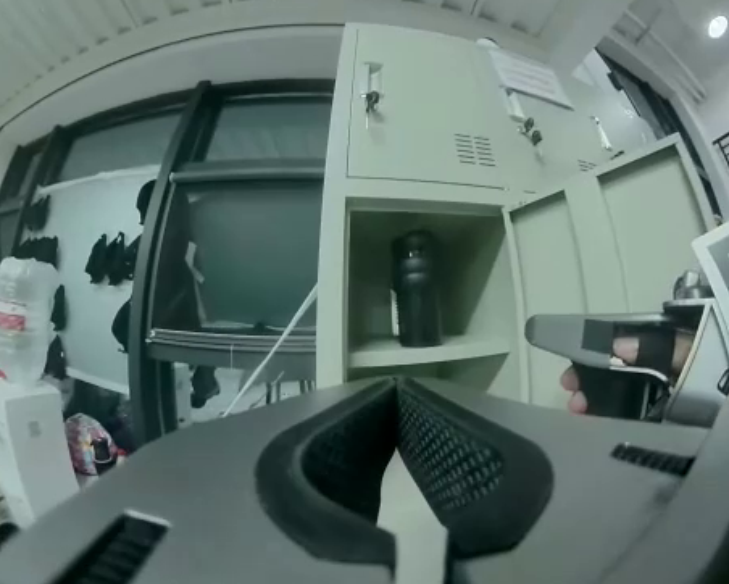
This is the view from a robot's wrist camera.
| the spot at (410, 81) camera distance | 36cm |
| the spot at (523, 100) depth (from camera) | 37cm |
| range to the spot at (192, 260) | 121cm |
